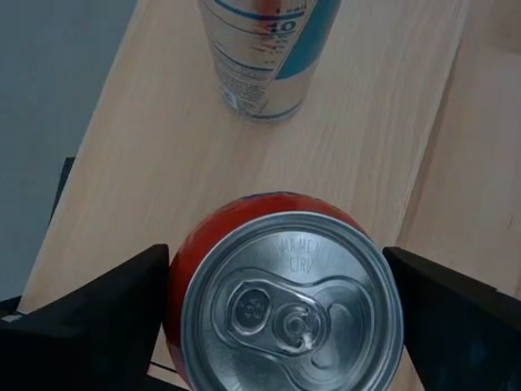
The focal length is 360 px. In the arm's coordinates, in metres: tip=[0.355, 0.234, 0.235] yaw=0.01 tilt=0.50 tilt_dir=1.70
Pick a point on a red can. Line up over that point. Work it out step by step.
Red can: at (277, 306)
Spot straight below the gripper: (285, 266)
Offset right in the picture ≈ -0.002 m
Offset up in the picture ≈ -0.009 m
Picture right, in the arm's axes = (cos(yaw), sin(yaw)) = (cos(0.01), sin(0.01)) = (1.000, 0.010)
Picture up, in the arm's axes = (-sin(yaw), cos(yaw)) = (-0.010, 1.000)
Move = offset right · picture right + offset up · picture up = -0.002 · (1.000, 0.010) + (-0.009) · (-0.010, 1.000) = (-0.002, -0.009) m
New position = tip + move = (0.355, 0.234) + (-0.002, -0.009) = (0.353, 0.225) m
Length of the move = √((-0.002)² + (-0.009)²) = 0.009 m
Lined up before the move (within 0.02 m)? 0.009 < 0.02, so yes
